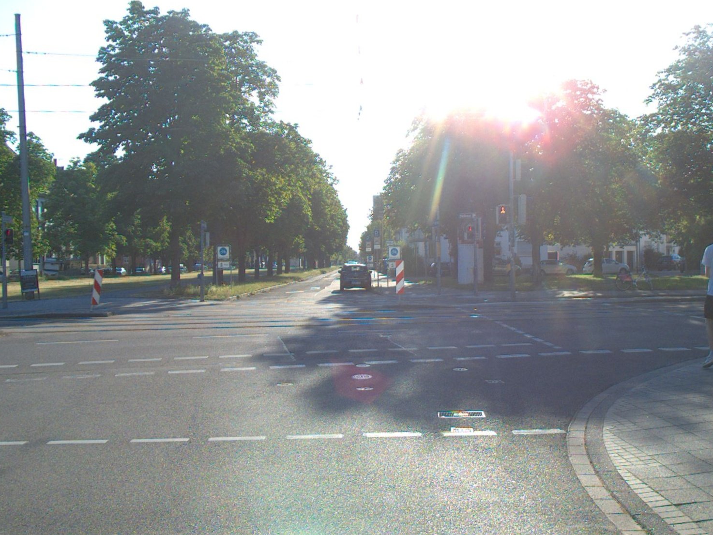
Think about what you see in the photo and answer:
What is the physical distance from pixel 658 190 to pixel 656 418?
3008cm

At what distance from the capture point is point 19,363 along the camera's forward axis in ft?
41.8

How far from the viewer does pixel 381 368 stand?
36.6 feet

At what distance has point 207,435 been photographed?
711 centimetres

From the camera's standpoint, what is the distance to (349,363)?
37.9 feet

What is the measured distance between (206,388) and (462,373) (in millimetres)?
3349

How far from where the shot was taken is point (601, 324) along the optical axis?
16.3 meters

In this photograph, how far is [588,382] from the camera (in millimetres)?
9768

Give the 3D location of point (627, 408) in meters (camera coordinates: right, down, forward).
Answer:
(2.79, 1.39, 7.92)

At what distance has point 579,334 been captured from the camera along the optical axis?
14.7 metres

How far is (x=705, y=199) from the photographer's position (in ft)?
106

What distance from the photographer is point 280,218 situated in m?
67.5

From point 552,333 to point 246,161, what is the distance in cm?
3301

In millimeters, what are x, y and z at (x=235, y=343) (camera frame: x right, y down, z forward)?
(-2217, 1339, 14491)

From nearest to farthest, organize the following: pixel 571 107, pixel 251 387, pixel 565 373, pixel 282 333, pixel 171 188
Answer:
pixel 251 387, pixel 565 373, pixel 282 333, pixel 571 107, pixel 171 188

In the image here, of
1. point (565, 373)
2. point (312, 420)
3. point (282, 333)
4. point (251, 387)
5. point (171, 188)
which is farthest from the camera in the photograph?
point (171, 188)

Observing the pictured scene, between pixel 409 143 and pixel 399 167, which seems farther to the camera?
pixel 399 167

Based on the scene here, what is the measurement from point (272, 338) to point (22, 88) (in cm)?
2437

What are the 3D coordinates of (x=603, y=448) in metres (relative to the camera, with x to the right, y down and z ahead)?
(2.06, 1.44, 6.42)

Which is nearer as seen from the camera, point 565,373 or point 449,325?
point 565,373

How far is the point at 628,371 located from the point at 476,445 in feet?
15.3

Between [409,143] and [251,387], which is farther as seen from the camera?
[409,143]

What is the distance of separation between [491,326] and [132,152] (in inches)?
1019
